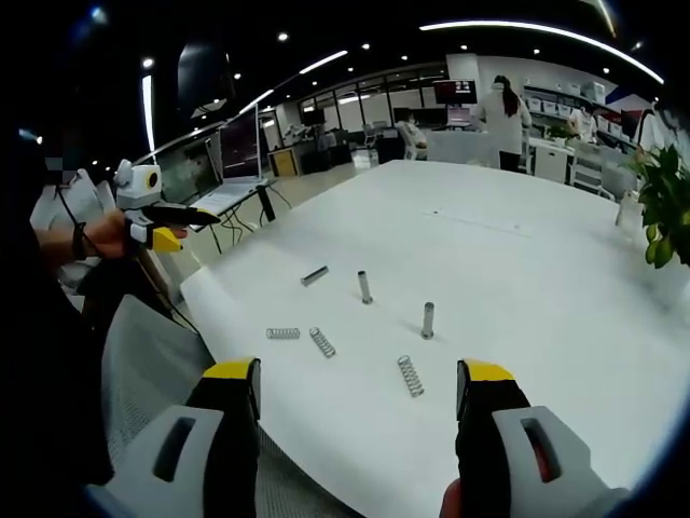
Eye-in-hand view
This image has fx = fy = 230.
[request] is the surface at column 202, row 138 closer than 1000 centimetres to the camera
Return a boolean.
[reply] true
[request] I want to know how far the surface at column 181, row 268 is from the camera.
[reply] Estimated at 230 centimetres.
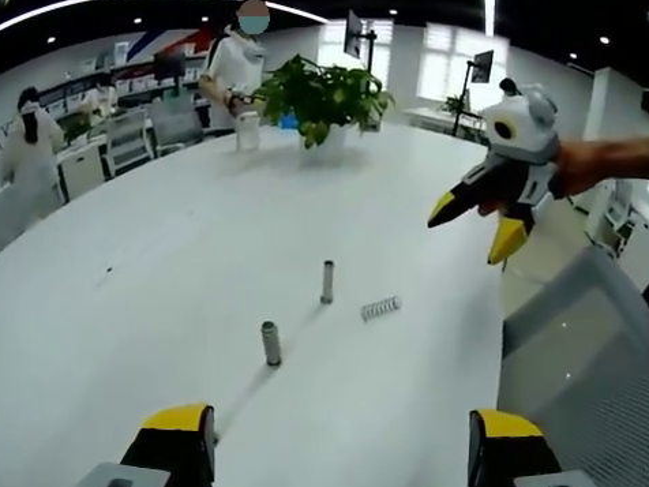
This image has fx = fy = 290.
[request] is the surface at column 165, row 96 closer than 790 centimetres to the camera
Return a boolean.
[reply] true
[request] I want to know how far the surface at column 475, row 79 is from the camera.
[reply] Estimated at 225 centimetres.
